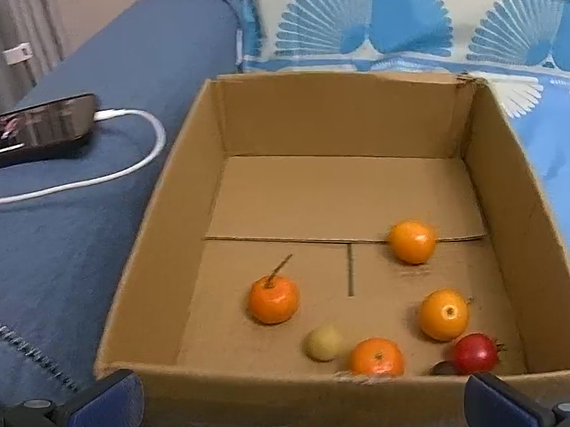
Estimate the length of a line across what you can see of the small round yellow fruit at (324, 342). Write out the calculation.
Actual size ≈ 3.0 cm
Edge pixels: (307, 355), (339, 332)
Apparent size = √((339 - 307)² + (355 - 332)²) = 39 px
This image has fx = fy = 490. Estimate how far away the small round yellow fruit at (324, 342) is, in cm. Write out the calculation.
Distance = focal length · actual size / apparent size = 490 · 3.0 / 39 = 37.7 cm
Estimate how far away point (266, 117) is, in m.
0.505
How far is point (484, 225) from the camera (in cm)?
45.1
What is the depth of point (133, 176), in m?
0.379
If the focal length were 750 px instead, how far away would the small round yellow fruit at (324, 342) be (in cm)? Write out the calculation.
Distance = focal length · actual size / apparent size = 750 · 3.0 / 39 = 57.7 cm
